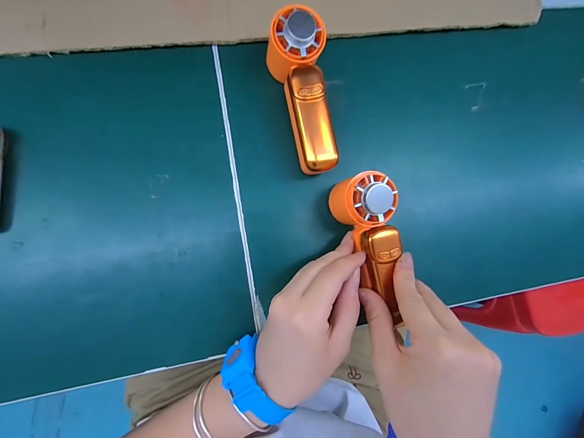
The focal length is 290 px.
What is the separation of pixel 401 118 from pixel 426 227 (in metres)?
0.111

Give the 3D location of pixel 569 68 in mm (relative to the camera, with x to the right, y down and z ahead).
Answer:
(306, -166, 331)

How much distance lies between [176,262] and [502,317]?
0.796 m

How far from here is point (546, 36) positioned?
0.325m

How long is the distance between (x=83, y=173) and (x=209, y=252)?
11.9 cm

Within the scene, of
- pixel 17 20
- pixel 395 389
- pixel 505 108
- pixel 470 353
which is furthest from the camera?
pixel 505 108

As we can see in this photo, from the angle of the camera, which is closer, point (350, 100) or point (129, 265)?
point (129, 265)

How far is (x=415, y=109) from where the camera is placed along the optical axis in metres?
0.290

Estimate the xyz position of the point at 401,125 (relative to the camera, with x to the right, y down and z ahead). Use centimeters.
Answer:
(10.7, -9.1, 28.7)

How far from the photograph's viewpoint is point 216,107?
0.853 ft

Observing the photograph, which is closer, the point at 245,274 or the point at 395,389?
the point at 395,389

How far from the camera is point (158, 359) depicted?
234 mm

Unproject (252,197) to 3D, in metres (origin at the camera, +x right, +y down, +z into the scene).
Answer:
(-0.036, -0.019, 0.259)

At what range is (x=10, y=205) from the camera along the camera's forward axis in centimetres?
22.4

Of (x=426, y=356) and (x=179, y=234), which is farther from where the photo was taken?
(x=179, y=234)

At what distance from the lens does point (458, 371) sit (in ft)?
0.543

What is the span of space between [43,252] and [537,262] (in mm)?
466

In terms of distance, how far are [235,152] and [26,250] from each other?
0.604ft

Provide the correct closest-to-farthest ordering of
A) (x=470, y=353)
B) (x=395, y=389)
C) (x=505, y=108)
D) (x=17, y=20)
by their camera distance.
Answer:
1. (x=470, y=353)
2. (x=395, y=389)
3. (x=17, y=20)
4. (x=505, y=108)

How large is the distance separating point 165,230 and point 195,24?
183 mm

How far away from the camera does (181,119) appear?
0.254 meters

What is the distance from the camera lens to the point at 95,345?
0.226 m

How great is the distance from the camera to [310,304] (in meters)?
0.188
